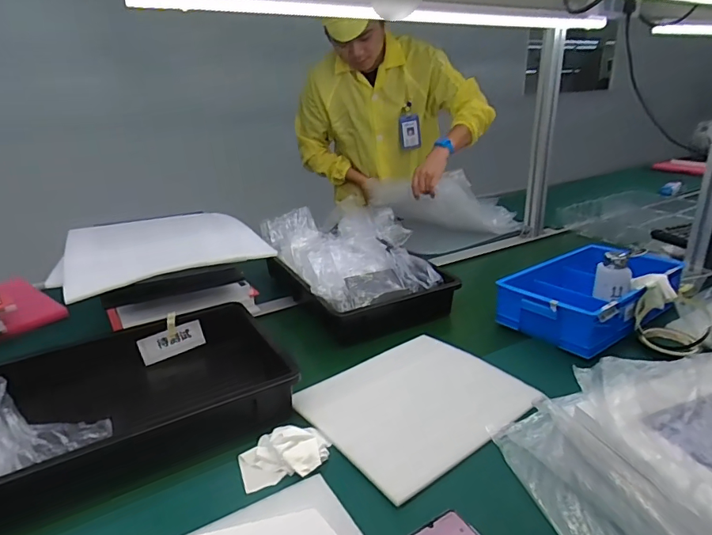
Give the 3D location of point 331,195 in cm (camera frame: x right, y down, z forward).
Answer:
(-8.3, -24.8, 161.4)

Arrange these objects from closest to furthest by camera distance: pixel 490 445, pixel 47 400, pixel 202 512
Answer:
pixel 202 512 < pixel 490 445 < pixel 47 400

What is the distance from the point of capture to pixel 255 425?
63.2 centimetres

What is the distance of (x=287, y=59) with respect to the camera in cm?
144.6

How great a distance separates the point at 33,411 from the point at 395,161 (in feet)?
3.803

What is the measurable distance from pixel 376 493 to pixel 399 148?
115.7 centimetres

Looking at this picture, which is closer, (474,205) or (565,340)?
(565,340)

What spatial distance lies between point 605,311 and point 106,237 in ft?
2.992

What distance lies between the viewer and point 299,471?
1.858 ft

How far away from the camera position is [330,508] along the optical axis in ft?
1.731

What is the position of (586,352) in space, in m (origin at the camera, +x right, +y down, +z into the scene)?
(0.369, 0.136, 0.753)

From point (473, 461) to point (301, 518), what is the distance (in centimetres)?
22.8

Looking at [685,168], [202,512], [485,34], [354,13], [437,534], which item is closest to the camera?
[437,534]

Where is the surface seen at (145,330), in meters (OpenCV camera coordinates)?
(-0.356, 0.106, 0.797)

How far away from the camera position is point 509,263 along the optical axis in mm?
1437

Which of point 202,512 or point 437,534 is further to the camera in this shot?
point 202,512

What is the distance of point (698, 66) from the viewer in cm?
95.1

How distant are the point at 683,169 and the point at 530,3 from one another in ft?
2.443

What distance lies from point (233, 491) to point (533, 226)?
106.5 cm

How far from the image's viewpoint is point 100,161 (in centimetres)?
248.0

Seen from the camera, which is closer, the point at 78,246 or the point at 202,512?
the point at 202,512

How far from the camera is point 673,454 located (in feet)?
1.600

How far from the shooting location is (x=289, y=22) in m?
1.376
